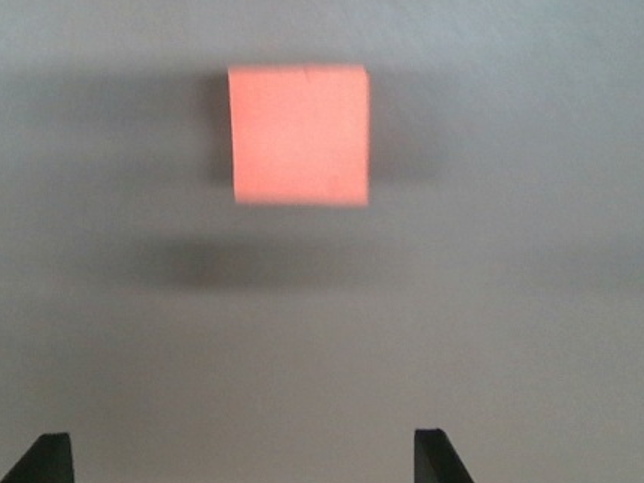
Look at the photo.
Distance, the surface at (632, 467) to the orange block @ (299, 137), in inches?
About 12.0 in, straight-line.
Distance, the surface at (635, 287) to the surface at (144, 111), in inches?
About 11.9 in, straight-line.
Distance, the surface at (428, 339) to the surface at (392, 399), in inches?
About 1.9 in, straight-line.
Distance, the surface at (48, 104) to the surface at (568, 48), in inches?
About 11.4 in, straight-line.
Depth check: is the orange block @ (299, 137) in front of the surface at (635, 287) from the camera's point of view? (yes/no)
Yes.
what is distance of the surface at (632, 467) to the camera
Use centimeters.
It's roughly 38.5 cm from the lens.
